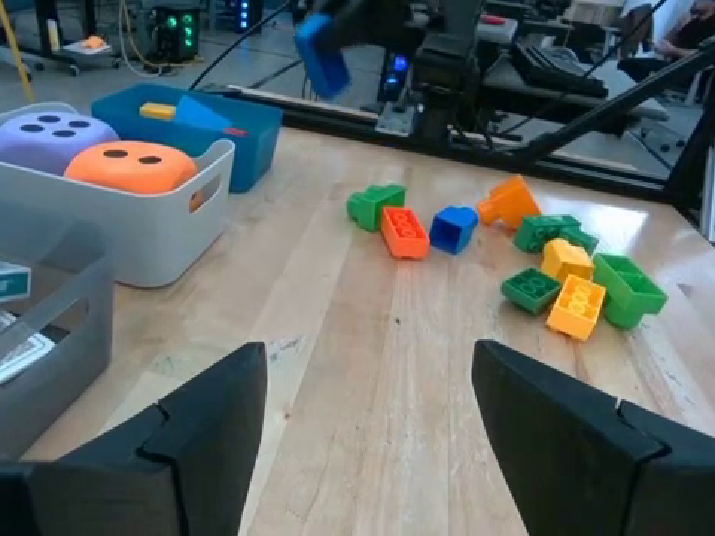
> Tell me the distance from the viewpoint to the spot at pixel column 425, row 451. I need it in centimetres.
Looks like 28.7 cm.
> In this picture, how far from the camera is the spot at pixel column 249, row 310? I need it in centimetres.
Its depth is about 36.5 cm.
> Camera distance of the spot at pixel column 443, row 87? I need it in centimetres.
Maybe 69.4 cm.
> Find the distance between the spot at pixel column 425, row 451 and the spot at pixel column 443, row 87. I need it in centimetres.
55.3 cm or so.
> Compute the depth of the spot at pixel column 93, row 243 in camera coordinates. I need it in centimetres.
It's roughly 27.8 cm from the lens.
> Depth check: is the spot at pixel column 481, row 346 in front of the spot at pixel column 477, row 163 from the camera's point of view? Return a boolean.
True
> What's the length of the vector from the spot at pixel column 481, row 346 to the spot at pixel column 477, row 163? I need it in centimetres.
My estimate is 65.4 cm.
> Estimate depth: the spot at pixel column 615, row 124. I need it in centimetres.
The camera is 81.6 cm from the spot at pixel column 615, row 124.
